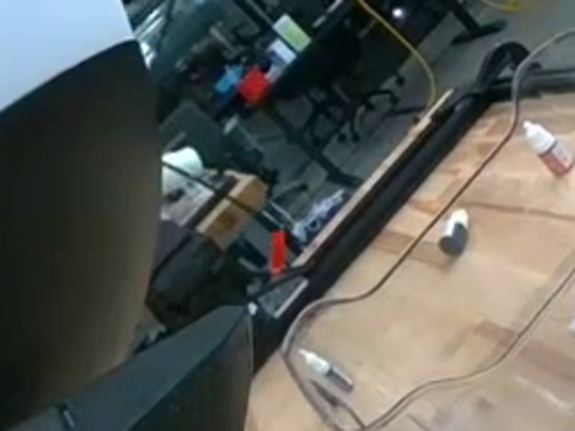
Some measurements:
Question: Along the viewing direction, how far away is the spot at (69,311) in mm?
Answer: around 138 mm

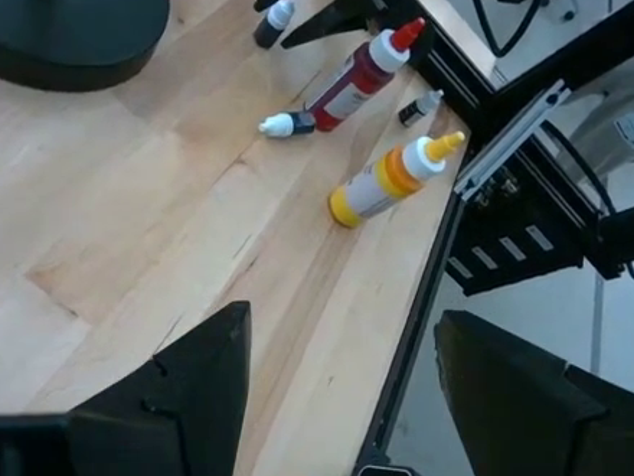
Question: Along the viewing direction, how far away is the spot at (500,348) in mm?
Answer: around 82 mm

